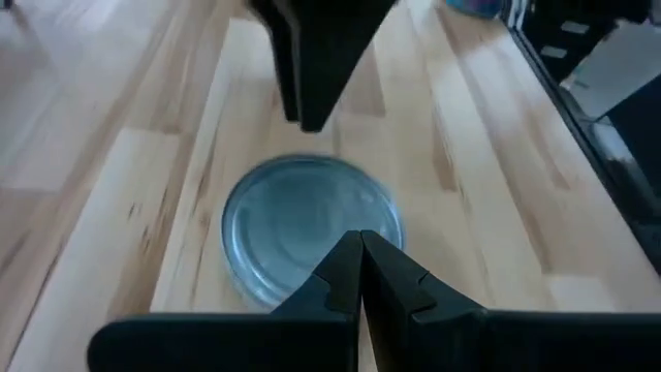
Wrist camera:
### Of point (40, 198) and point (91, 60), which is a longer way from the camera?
Point (91, 60) is further.

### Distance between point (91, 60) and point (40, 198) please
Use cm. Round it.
I'd say 11 cm.

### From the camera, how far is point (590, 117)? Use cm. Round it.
Its depth is about 187 cm.

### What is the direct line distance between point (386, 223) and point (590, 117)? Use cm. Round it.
Close to 224 cm.

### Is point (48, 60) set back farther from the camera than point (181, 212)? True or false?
true

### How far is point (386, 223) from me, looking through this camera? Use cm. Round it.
Looks like 19 cm.

